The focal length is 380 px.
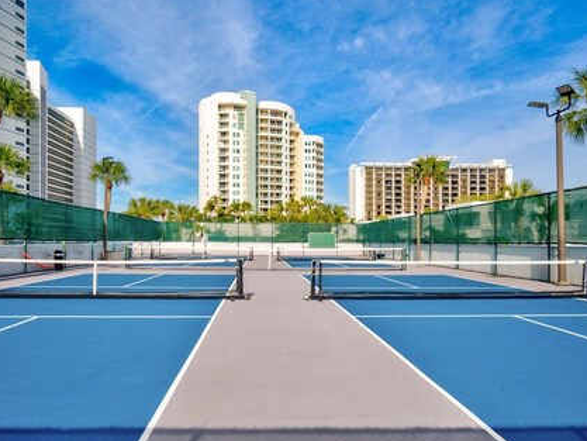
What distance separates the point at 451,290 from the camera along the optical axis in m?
14.1

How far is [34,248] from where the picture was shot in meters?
19.2

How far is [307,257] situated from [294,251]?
9.44 meters

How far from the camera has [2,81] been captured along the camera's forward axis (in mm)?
25422

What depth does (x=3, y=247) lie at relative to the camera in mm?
17021

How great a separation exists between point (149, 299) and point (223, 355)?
635cm

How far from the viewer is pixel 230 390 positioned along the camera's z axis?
455 centimetres

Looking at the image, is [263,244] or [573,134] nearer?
[573,134]

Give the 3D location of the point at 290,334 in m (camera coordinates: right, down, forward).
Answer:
(-0.06, 2.23, 7.33)

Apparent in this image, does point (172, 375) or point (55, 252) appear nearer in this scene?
point (172, 375)

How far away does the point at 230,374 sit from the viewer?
510cm

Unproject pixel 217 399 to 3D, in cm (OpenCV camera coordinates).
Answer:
(-88, 207, 429)

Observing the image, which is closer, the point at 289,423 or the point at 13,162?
the point at 289,423

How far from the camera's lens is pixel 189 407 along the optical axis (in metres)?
4.05

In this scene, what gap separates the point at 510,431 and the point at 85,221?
26.8 m

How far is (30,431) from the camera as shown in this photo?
11.4 ft

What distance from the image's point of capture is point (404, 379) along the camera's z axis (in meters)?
5.03

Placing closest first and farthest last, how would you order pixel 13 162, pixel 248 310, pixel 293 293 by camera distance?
pixel 248 310, pixel 293 293, pixel 13 162

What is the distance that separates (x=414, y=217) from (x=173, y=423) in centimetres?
2806

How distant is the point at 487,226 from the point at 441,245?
17.3 feet

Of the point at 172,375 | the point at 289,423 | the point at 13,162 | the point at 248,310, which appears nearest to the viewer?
the point at 289,423

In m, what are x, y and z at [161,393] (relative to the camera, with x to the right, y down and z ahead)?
(-1.59, 2.09, 4.43)

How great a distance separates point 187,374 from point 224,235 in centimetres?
4190
